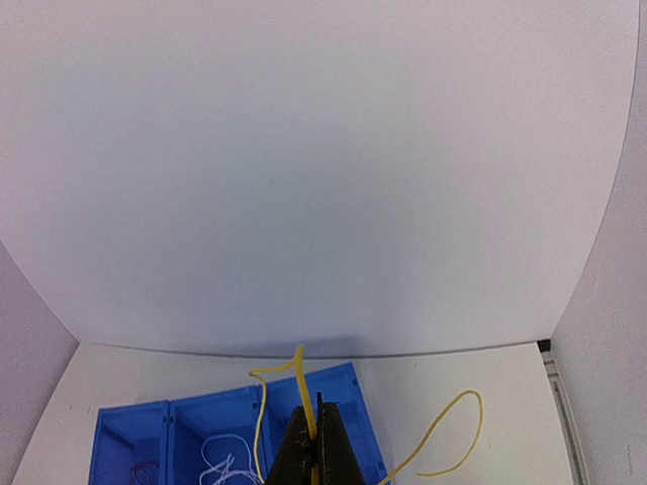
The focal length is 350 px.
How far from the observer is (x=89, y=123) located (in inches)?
15.60

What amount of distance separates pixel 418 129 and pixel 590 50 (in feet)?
0.80

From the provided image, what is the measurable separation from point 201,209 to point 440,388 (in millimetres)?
497

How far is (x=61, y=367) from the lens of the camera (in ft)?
2.32

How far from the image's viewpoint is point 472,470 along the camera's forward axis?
42.6cm

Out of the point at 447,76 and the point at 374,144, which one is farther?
the point at 374,144

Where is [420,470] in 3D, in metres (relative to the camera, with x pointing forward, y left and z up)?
(0.448, -0.162, -0.356)

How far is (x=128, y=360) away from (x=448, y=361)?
0.71 metres

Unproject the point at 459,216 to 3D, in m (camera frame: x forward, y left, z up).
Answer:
(0.436, -0.190, 0.035)

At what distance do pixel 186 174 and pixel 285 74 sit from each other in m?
0.19

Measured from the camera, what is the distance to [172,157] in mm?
422

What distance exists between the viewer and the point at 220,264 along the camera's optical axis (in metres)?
0.53

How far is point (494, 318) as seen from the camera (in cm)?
55.3

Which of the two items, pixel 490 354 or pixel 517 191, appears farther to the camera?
pixel 490 354

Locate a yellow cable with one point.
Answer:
(301, 377)

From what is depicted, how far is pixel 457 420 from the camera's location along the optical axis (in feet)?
1.64

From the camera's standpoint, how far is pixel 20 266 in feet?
2.03

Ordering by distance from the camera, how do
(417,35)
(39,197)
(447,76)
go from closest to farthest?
(417,35), (447,76), (39,197)
